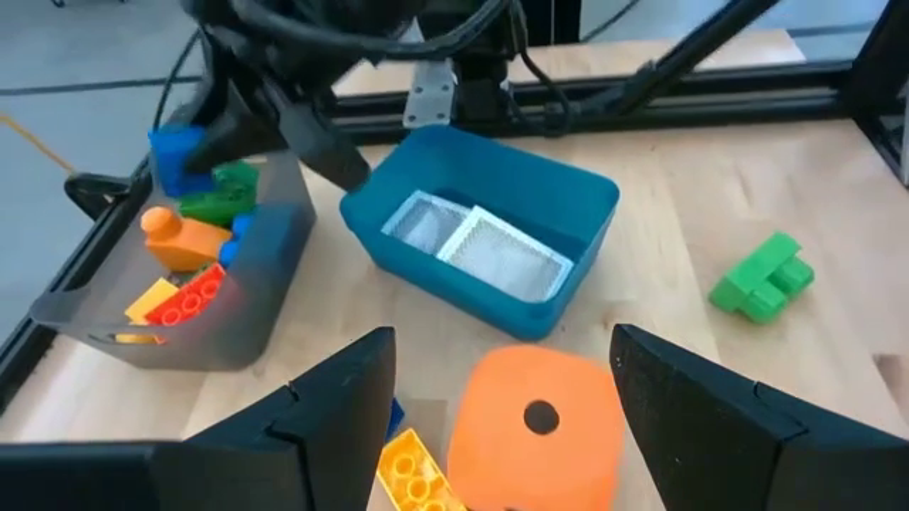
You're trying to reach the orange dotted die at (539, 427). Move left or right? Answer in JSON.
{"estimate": "right"}

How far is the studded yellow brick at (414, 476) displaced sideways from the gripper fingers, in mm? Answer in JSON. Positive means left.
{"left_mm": 37}

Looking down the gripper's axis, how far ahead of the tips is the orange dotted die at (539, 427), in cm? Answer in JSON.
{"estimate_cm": 8.4}

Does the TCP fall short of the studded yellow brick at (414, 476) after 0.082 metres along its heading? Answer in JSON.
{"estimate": true}

